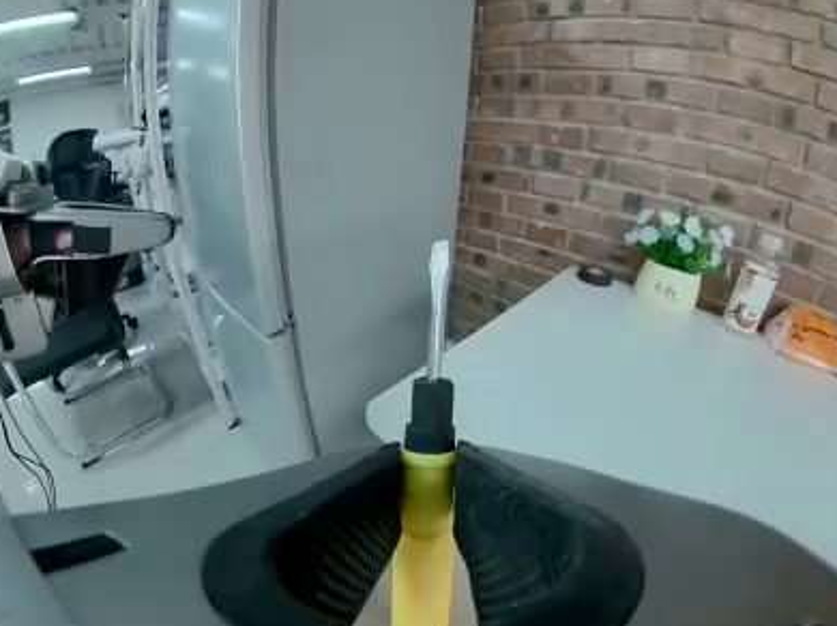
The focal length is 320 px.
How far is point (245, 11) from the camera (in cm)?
30.1
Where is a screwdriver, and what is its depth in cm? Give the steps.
Position in the image: (421, 575)
Edge pixels: (402, 458), (454, 461)
Apparent size = sqrt((454 - 402)^2 + (461 - 458)^2) = 52 px
Real size: about 1.7 cm
Distance from the camera = focal length * real size / apparent size = 320 * 1.7 / 52 = 10.5 cm
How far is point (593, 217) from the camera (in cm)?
67.9
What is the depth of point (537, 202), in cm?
75.7
